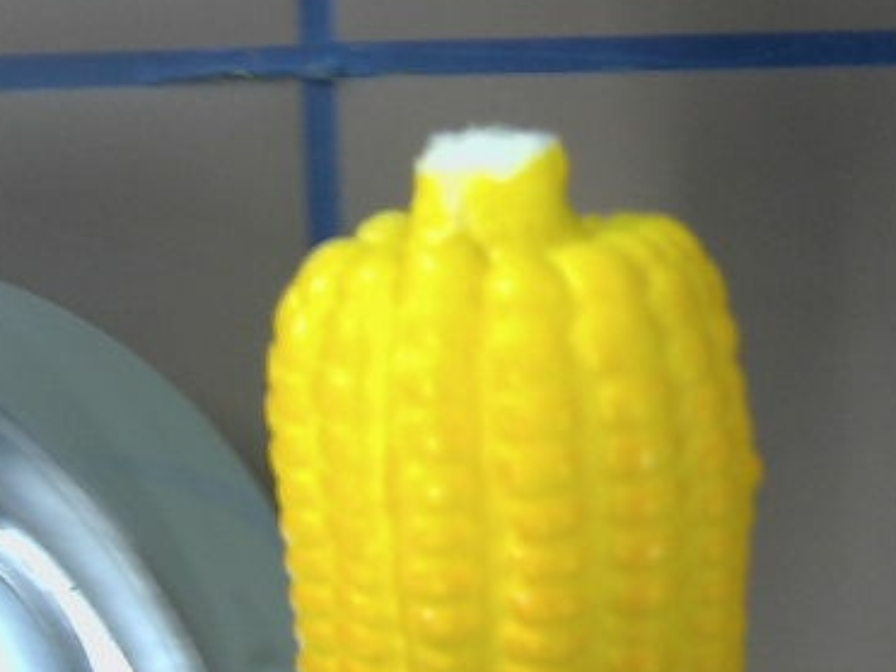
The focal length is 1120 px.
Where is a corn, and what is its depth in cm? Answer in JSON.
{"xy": [515, 465], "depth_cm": 10.2}
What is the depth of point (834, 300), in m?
0.327
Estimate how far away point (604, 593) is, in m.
0.105
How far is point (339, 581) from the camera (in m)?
0.112
